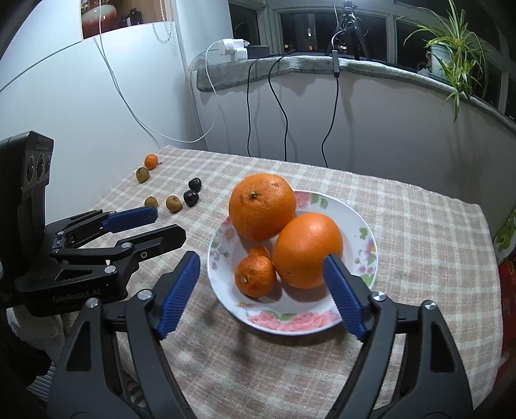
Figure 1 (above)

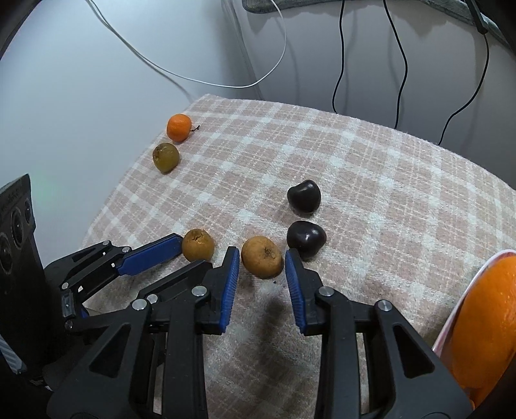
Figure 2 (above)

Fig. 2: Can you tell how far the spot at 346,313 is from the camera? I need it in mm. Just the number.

61

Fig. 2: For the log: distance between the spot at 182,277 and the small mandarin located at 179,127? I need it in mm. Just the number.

194

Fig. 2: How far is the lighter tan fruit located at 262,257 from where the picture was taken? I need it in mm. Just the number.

120

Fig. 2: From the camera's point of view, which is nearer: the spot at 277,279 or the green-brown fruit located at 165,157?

spot at 277,279

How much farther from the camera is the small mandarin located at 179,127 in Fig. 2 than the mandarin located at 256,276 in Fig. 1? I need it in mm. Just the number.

63

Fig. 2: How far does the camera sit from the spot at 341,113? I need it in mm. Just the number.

381

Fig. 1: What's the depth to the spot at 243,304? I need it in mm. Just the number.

163

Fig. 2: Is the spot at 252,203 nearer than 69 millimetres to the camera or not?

no

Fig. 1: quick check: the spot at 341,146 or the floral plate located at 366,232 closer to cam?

floral plate located at 366,232

